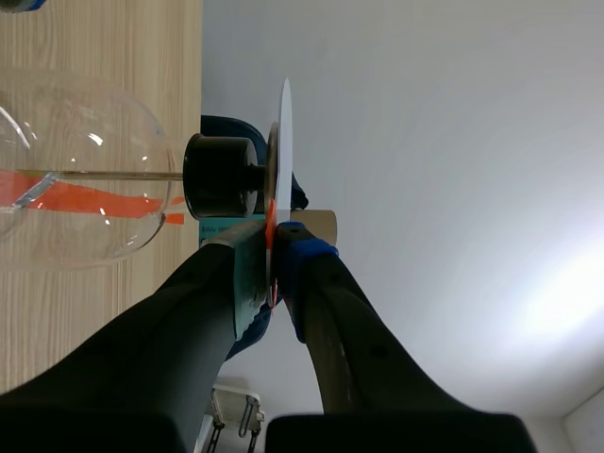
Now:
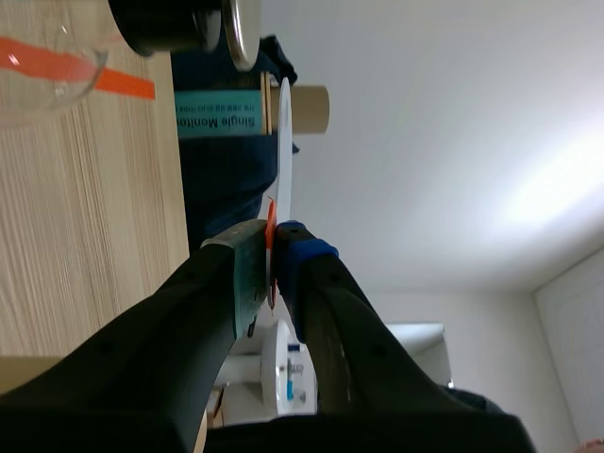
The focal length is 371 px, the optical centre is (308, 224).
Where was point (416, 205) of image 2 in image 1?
[425, 318]
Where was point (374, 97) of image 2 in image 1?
[379, 216]
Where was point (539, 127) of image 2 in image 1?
[538, 245]
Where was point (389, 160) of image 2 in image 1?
[395, 274]
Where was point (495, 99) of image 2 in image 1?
[493, 219]
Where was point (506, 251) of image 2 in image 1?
[524, 369]
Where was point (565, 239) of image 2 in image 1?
[586, 357]
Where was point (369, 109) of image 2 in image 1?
[375, 226]
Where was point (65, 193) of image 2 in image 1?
[101, 309]
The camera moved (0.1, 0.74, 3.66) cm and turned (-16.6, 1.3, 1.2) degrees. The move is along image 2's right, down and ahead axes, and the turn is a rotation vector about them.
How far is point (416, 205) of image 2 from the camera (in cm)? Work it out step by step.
In image 1: (425, 318)
Lens distortion: small
Without the rotation = (425, 318) rotated by (16.6, -1.3, -1.2) degrees = (413, 206)
Parallax in x = 413 − 416 = -3 px, too small to triangulate
Estimated depth ≈ 153.5 cm
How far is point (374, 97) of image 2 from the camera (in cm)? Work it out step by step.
In image 1: (379, 216)
Lens distortion: small
Without the rotation = (379, 216) rotated by (16.6, -1.3, -1.2) degrees = (372, 103)
Parallax in y = 103 − 97 = 6 px, too small to triangulate
Estimated depth ≈ 106.6 cm
